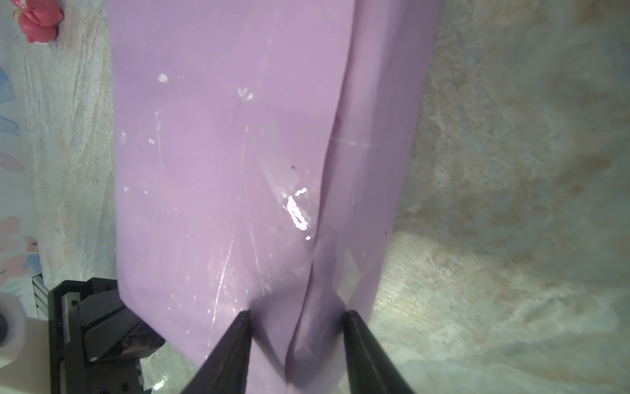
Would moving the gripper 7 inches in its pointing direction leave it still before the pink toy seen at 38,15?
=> Yes.
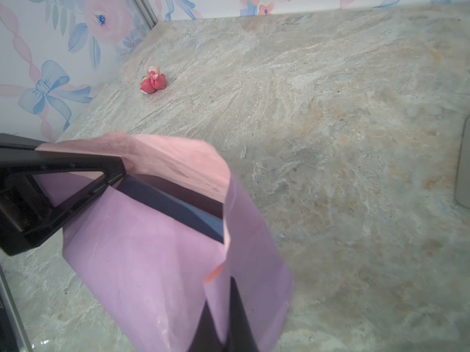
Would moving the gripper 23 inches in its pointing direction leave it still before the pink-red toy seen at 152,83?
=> No.
